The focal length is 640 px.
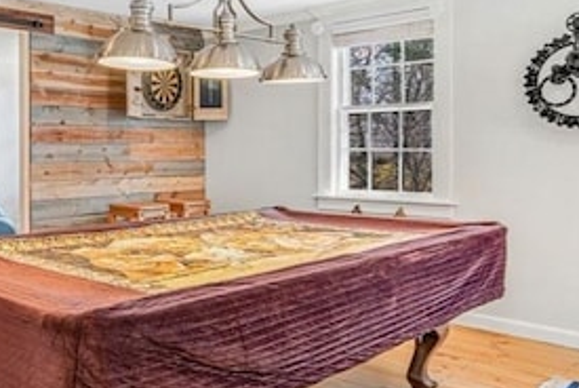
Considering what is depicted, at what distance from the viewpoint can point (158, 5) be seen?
15.2 ft

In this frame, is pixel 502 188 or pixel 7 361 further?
pixel 502 188

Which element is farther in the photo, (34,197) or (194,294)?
(34,197)

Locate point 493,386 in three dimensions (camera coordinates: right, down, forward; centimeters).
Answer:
(95, 93, 355)

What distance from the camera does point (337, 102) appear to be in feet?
16.9

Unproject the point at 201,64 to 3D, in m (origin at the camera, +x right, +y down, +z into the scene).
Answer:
(-0.38, -0.55, 2.65)

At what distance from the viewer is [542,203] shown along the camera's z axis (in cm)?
441

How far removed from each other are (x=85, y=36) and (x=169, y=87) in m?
0.90

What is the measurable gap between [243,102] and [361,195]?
1355mm

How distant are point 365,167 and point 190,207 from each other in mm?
1441

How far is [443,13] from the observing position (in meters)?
4.59

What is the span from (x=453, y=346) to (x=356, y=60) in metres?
2.18

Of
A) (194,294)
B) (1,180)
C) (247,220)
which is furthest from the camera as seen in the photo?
(1,180)

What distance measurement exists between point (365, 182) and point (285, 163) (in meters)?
0.67

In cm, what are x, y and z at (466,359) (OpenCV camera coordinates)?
(93, 90, 398)

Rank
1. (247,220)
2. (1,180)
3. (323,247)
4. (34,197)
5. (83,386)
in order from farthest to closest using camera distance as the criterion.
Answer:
1. (1,180)
2. (34,197)
3. (247,220)
4. (323,247)
5. (83,386)

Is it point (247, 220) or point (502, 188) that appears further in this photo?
point (502, 188)

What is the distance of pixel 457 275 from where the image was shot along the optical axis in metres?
2.94

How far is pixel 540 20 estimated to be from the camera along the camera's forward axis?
428 centimetres

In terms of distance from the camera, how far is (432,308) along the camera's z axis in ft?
9.04

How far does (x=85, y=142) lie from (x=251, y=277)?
3.21 metres

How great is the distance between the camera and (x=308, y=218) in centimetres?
366

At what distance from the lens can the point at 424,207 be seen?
4804 mm
